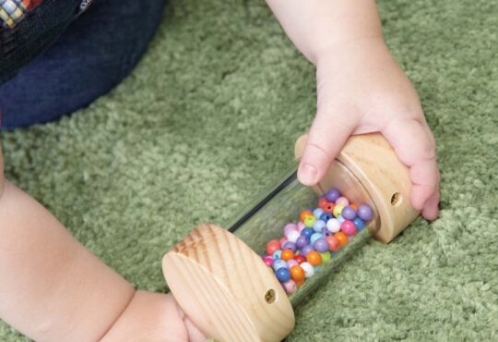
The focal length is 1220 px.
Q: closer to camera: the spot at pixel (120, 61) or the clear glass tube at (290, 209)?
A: The clear glass tube at (290, 209).
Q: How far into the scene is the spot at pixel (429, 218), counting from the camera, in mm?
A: 697 mm.
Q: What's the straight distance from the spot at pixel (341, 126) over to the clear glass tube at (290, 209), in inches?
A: 2 in.
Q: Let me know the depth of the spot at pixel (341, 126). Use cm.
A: 68 cm.
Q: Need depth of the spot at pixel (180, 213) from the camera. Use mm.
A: 749 mm.
